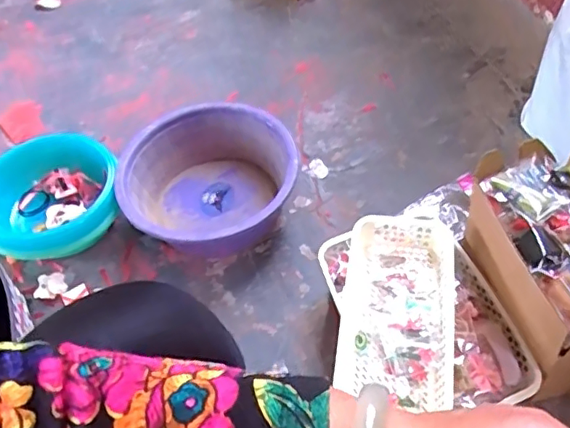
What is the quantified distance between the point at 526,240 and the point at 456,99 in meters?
0.521

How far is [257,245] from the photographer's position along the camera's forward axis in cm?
93.3

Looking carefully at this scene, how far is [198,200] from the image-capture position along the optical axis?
1004 mm

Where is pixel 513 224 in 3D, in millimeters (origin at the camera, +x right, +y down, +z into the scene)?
(274, 13, 665)

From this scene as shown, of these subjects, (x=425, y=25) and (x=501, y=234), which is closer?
(x=501, y=234)

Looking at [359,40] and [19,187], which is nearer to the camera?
[19,187]

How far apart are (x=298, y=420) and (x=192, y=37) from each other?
1228 mm

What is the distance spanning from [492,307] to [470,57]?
0.618m

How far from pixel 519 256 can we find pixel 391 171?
1.227 feet

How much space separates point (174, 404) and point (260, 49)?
44.97 inches

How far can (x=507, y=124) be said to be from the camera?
1.053m

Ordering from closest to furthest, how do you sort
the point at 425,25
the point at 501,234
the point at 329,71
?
the point at 501,234 → the point at 329,71 → the point at 425,25

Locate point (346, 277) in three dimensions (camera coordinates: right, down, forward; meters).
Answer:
(0.082, 0.085, 0.740)

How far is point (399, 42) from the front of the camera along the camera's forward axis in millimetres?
1197

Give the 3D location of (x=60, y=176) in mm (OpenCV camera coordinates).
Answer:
(-406, -67, 1009)

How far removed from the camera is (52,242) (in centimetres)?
88.1

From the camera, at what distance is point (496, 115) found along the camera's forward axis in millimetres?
1067

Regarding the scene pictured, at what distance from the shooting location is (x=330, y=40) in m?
1.263

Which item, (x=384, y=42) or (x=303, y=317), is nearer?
(x=303, y=317)

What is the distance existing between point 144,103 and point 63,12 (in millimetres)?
537

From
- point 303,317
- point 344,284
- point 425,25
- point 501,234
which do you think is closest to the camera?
point 501,234

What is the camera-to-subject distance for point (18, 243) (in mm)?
874

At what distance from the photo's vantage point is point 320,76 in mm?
1138
